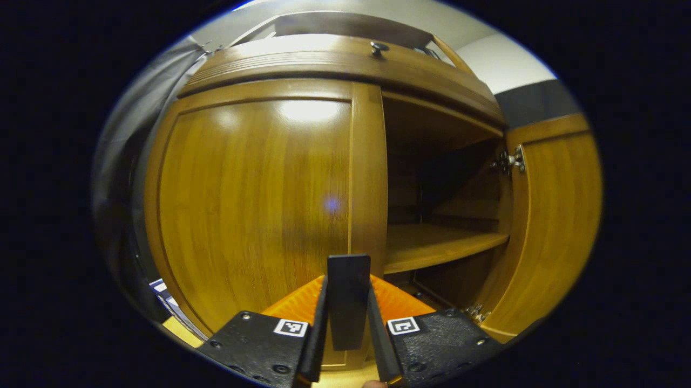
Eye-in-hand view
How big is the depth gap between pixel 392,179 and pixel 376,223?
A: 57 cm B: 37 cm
B
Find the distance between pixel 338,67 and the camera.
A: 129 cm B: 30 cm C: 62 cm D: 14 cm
D
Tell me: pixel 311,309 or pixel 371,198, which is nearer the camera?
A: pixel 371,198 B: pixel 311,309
B
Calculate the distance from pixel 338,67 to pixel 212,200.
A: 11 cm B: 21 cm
B
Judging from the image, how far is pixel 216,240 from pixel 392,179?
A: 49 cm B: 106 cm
A
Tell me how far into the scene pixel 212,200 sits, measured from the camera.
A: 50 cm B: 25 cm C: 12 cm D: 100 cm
C
